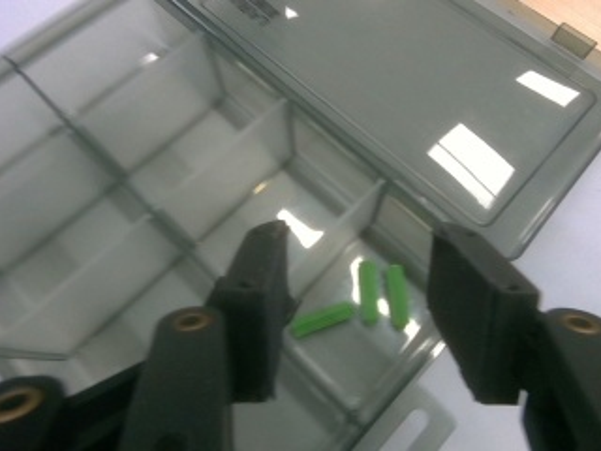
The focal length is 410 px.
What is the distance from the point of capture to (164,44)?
20.1cm

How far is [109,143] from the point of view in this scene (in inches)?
6.71

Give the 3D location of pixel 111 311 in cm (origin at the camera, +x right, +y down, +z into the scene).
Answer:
(-7.4, 3.4, 16.5)

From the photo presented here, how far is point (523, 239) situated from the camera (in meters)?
0.169

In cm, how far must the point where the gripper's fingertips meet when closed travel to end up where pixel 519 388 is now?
5.3

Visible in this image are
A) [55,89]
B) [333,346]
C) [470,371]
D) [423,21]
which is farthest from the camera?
[423,21]

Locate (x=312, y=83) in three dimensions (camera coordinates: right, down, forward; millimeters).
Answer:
(6, -69, 200)

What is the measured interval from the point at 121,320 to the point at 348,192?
0.108 meters

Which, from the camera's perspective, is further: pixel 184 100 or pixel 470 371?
pixel 184 100

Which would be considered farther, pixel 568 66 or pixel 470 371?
pixel 568 66

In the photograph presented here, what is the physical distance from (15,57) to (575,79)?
0.249 metres

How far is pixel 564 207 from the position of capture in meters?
0.174

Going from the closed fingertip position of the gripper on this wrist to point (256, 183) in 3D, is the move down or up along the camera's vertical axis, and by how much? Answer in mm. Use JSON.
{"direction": "up", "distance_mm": 25}

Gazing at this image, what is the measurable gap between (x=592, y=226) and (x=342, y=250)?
110mm

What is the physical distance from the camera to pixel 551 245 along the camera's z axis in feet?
0.554

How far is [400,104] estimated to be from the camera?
0.633 feet

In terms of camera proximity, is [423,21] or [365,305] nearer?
[365,305]

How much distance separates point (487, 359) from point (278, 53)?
18.1 centimetres

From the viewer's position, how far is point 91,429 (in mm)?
52

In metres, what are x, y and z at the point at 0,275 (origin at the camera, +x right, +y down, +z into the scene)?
(-0.126, 0.021, 0.177)

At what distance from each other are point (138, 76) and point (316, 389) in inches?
5.44

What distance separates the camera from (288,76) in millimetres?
202

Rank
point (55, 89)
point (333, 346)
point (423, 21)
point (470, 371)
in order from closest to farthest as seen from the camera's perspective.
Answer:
1. point (470, 371)
2. point (333, 346)
3. point (55, 89)
4. point (423, 21)

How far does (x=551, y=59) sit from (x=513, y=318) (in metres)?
0.183

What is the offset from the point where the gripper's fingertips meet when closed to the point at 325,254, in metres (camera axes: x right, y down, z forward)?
(-0.005, 0.004, 0.039)

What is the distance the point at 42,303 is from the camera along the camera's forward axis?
13.0 cm

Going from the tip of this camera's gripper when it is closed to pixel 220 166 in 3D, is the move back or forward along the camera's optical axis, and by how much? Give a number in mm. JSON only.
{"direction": "forward", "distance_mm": 38}
